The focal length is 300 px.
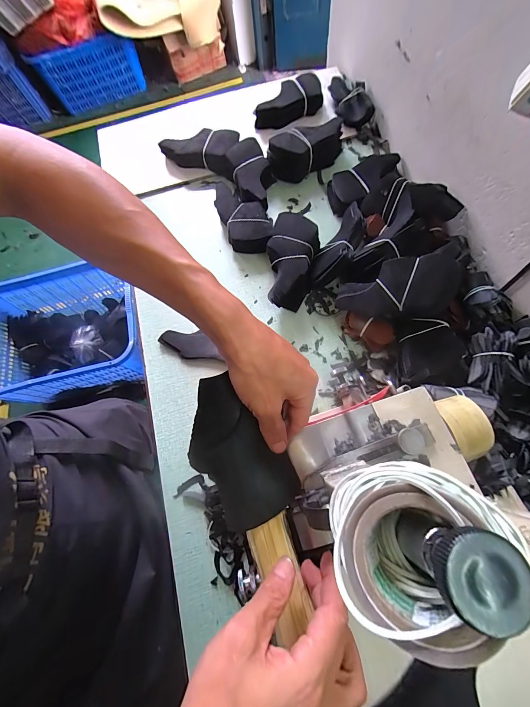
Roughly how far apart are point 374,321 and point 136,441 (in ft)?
1.297

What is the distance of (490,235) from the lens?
0.439 m

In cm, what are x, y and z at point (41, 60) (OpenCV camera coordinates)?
(-105.4, -138.1, 142.0)

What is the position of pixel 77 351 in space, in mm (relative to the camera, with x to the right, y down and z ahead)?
(-733, -6, 1177)

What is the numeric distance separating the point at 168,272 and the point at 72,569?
328 mm

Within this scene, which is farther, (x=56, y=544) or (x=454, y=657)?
(x=56, y=544)

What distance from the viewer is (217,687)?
0.571ft

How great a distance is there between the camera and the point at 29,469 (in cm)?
32.5

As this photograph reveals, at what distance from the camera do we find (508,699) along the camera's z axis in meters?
0.227

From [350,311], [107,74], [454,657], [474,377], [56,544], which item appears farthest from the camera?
[107,74]

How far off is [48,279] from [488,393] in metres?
1.344

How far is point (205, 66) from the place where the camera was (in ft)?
5.917

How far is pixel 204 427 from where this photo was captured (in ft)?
0.910

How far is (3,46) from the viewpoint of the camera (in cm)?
139.4

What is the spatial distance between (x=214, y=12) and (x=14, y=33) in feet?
3.266

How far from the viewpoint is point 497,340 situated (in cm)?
38.7

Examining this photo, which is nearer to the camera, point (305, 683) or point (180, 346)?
point (305, 683)

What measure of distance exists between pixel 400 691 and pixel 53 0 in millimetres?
2269

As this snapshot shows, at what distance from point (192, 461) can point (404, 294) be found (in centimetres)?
33.6

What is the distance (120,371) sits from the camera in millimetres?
1120

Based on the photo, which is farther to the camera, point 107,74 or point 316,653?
point 107,74

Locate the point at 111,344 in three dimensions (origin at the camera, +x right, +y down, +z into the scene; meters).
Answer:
(-0.604, -0.035, 1.186)

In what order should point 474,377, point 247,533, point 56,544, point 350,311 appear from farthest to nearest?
point 350,311 → point 474,377 → point 56,544 → point 247,533
